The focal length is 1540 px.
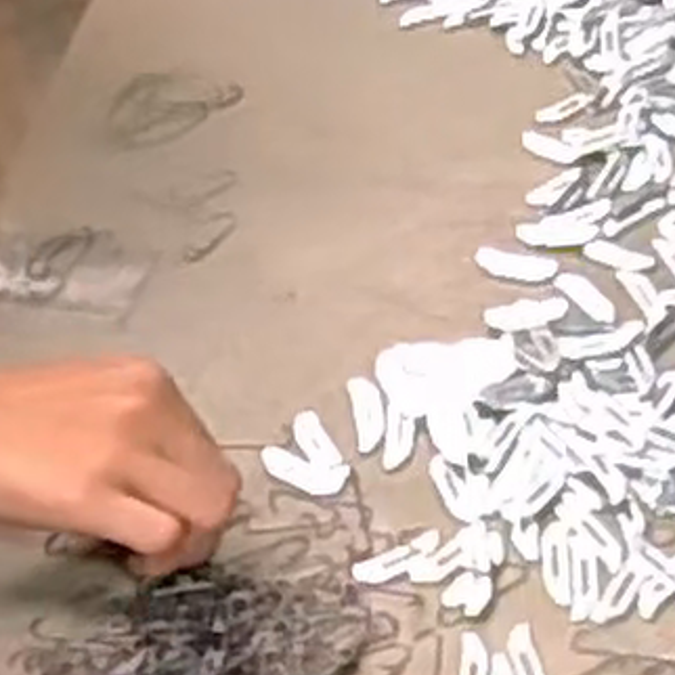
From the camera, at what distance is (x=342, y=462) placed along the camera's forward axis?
0.625m

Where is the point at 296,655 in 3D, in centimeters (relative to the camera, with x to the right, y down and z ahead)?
(-1.4, 11.4, 56.0)

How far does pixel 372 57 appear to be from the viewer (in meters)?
0.807

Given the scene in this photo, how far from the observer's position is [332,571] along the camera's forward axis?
58.8 cm

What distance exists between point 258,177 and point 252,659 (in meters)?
0.273

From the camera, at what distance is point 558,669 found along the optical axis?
1.828 ft

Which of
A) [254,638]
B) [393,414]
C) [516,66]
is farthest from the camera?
[516,66]

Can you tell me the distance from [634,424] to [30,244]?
294 millimetres

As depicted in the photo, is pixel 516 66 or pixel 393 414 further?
pixel 516 66

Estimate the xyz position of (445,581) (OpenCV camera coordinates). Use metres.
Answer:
(0.041, 0.092, 0.584)

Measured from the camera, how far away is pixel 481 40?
2.651 feet

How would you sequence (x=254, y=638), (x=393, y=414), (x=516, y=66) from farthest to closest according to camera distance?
(x=516, y=66), (x=393, y=414), (x=254, y=638)

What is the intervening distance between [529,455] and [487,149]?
19.5cm

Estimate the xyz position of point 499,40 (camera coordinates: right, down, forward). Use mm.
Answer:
(86, -157, 806)

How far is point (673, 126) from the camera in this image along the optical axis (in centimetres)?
74.8

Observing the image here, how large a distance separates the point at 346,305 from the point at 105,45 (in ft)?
0.773

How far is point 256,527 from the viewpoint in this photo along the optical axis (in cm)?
60.3

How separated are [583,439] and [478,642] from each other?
101 mm

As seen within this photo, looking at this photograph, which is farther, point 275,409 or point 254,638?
point 275,409

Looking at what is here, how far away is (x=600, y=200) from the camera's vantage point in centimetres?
71.9

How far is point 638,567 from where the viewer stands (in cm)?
58.4

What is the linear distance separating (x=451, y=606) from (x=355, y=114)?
0.296 m
